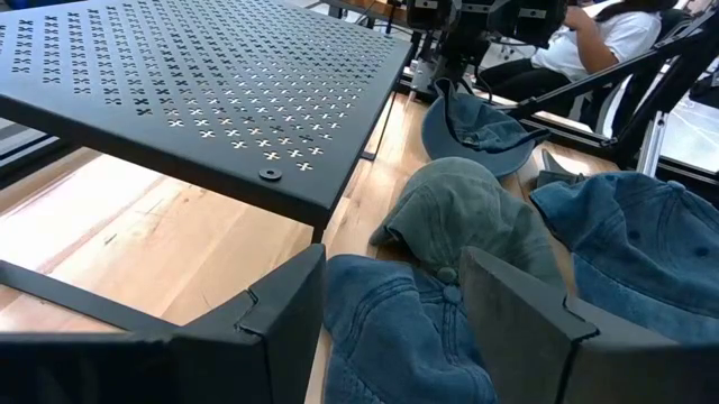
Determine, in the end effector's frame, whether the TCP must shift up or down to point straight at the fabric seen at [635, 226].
down
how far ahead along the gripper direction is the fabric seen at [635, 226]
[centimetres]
around 26.0 centimetres
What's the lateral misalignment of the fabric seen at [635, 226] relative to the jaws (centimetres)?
right 28.2 centimetres
